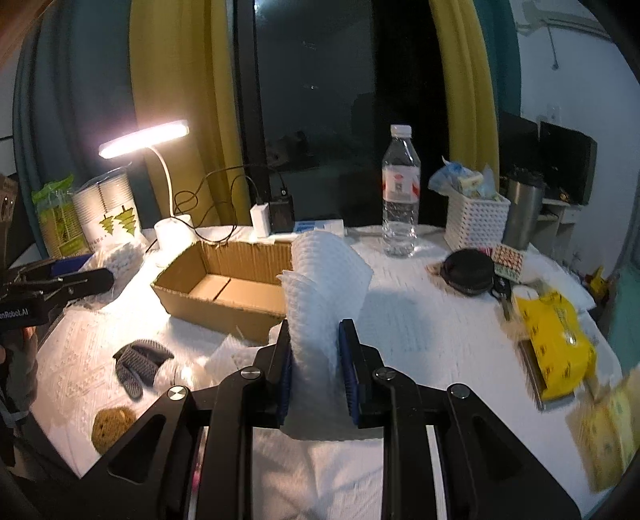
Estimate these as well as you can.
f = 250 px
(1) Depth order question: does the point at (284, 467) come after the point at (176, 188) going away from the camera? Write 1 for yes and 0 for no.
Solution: 0
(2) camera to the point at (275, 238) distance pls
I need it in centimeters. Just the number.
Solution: 47.3
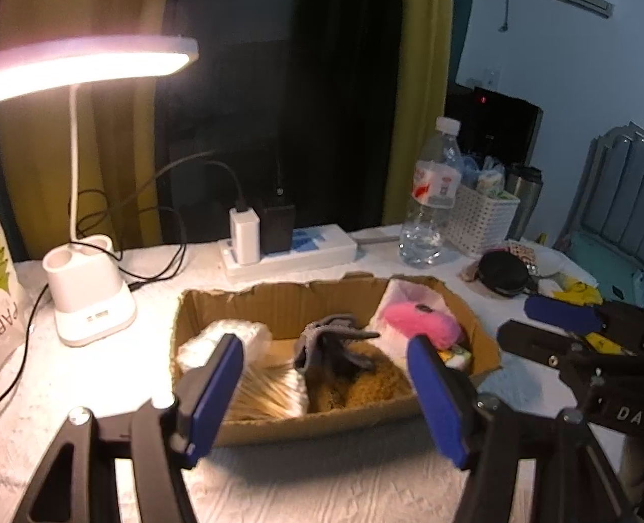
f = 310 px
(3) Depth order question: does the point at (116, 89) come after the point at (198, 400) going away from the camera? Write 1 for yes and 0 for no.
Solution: 1
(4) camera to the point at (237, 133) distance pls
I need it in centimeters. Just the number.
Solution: 74.1
